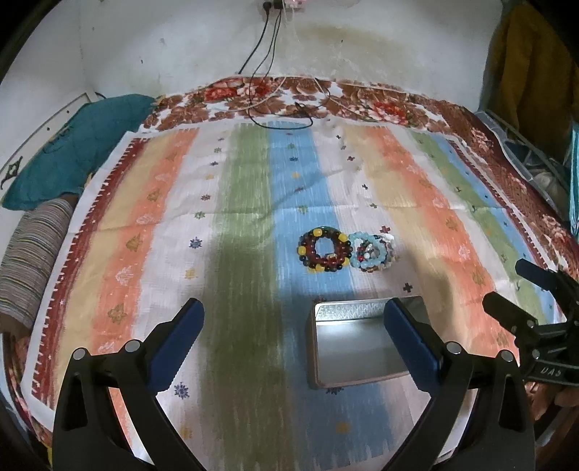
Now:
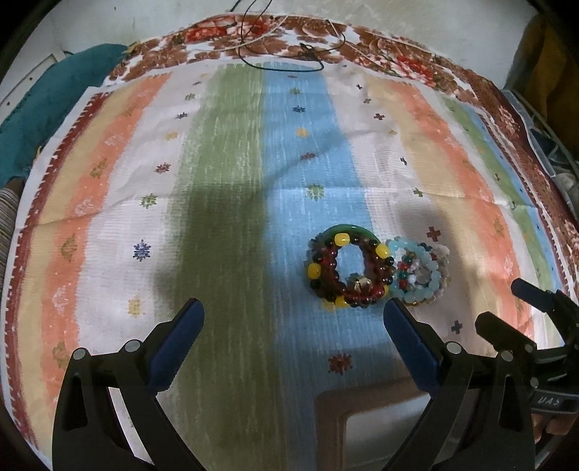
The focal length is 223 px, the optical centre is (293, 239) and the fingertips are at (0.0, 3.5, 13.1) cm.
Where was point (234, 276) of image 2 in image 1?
[255, 255]
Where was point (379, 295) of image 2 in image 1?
[342, 263]
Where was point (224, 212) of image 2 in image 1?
[248, 222]
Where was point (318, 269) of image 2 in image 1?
[304, 249]
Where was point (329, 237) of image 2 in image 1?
[310, 232]
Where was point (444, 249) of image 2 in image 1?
[389, 237]
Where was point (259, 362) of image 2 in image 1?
[269, 299]
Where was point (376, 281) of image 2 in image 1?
[340, 255]
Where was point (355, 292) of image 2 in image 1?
[327, 260]
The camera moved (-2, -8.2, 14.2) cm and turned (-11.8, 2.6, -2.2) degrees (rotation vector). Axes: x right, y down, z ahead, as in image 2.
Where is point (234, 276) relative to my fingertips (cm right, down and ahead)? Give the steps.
Same point in image 1: (255, 255)
Lens distortion: small
With the camera's turn undone = (255, 255) rotated by (11.8, -2.6, 2.2) degrees = (244, 207)
Disparity in y = 207 - 276 = -69 px
Pixels from centre = 207 - 239 = -32 px
Depth = (focal length · move down - pixels from centre · move ahead) / disparity = (223 · (-8.2) - (-32) · 14.2) / (-69) = (-1828.6 - (-454.4)) / (-69) = -1374.2 / (-69) = 19.9 cm
Right of the camera ≈ -5.5 cm
Down from the camera ≈ 3.4 cm
Offset = (right, down, depth) - fingertips = (-5.5, 3.4, 19.9) - (0.0, 3.5, 13.1) = (-5.5, -0.1, 6.8) cm
Between the fingers? no
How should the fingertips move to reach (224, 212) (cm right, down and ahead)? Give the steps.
Same point in image 1: (248, 222)
Lens distortion: small
With the camera's turn undone = (248, 222) rotated by (11.8, -2.6, 2.2) degrees = (237, 172)
Disparity in y = 172 - 212 = -40 px
Pixels from centre = 172 - 239 = -67 px
Depth = (focal length · move down - pixels from centre · move ahead) / disparity = (223 · (-8.2) - (-67) · 14.2) / (-40) = (-1828.6 - (-951.4)) / (-40) = -877.2 / (-40) = 21.9 cm
Right of the camera ≈ -7.1 cm
Down from the camera ≈ -2.8 cm
Offset = (right, down, depth) - fingertips = (-7.1, -2.8, 21.9) - (0.0, 3.5, 13.1) = (-7.1, -6.3, 8.8) cm
Between the fingers? no
